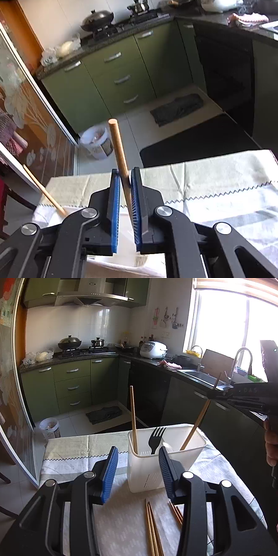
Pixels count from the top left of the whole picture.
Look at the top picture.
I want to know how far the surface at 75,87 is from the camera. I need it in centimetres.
roughly 154.0 centimetres

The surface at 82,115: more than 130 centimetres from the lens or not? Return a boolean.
true

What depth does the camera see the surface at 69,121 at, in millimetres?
roughly 1742 millimetres

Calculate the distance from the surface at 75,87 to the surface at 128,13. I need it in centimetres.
roughly 98.5 centimetres

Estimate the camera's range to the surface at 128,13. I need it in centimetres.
roughly 168.0 centimetres

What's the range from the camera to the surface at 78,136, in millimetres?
roughly 1892 millimetres

